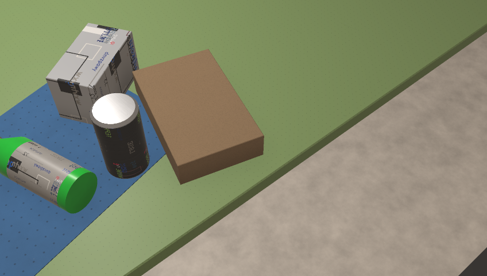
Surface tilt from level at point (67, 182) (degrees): 17 degrees
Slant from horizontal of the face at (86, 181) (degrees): 90 degrees
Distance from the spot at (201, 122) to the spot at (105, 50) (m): 0.198 m
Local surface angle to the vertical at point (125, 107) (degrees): 90 degrees
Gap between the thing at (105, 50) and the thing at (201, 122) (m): 0.014 m
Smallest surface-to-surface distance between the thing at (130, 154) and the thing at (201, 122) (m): 0.025 m
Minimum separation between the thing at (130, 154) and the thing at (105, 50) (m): 0.054 m
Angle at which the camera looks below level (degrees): 50 degrees
